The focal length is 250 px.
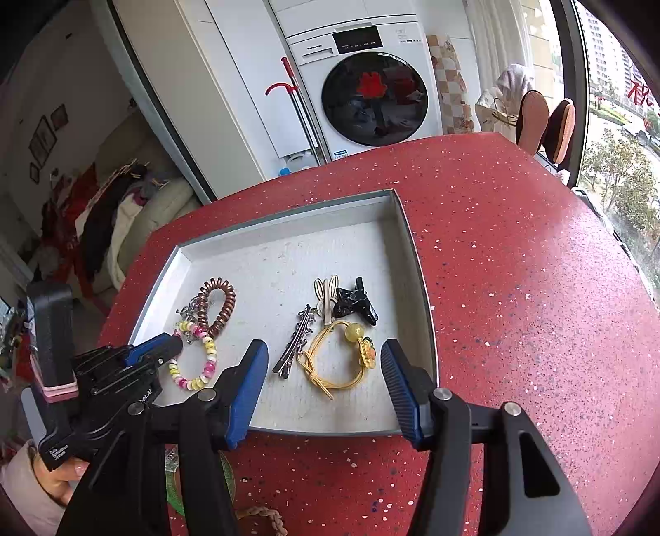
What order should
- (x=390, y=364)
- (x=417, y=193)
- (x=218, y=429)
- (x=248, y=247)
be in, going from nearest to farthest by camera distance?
(x=218, y=429), (x=390, y=364), (x=417, y=193), (x=248, y=247)

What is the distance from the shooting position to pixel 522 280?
0.162m

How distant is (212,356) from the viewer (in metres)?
0.199

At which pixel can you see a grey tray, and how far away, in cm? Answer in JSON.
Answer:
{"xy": [417, 264], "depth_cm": 16.6}

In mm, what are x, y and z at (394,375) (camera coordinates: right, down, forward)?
(29, 38, 95)

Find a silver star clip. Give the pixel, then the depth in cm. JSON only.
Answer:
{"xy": [295, 342], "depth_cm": 18.4}

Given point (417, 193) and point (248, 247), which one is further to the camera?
point (248, 247)

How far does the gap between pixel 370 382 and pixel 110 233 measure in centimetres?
123.8

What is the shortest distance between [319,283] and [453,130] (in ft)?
4.258

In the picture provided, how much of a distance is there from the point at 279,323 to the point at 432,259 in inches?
5.62

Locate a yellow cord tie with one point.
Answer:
(307, 363)

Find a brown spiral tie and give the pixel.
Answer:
(223, 301)

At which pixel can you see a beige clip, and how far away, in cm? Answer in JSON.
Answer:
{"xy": [328, 293], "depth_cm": 21.2}

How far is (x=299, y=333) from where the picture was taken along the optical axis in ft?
0.621

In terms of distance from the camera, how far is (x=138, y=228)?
794 millimetres

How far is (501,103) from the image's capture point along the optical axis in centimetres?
54.5

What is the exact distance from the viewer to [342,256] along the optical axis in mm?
239

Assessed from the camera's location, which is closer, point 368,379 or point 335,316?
point 368,379

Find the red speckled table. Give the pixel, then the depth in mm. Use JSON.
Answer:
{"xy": [516, 289], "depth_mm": 161}

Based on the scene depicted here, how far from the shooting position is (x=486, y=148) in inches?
11.63

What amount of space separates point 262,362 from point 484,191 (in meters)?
0.289

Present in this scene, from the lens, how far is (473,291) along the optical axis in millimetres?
175

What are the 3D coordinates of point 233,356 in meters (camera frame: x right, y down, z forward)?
(-0.077, 0.065, 0.202)
